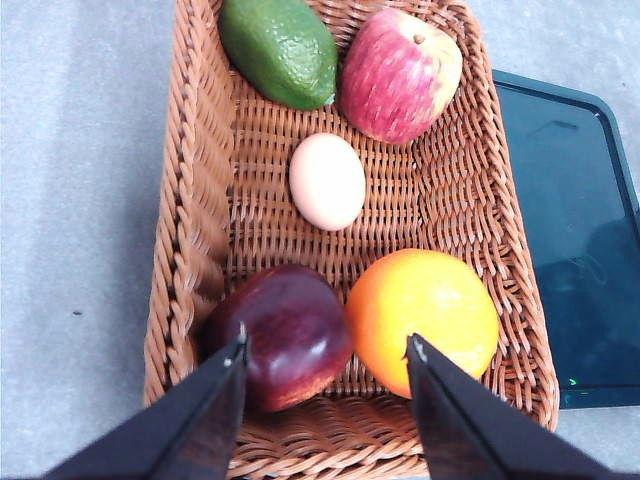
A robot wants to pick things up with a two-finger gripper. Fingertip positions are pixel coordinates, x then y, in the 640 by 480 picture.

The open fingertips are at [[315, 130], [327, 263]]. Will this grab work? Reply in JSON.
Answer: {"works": true}

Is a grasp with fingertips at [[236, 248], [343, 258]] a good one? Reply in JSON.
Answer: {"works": false, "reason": "slips"}

